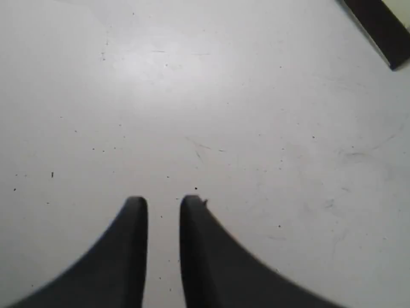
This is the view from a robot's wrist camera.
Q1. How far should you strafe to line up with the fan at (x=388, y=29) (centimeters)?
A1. Right by 19 cm.

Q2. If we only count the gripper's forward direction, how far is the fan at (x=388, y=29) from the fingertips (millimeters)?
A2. 228 mm.

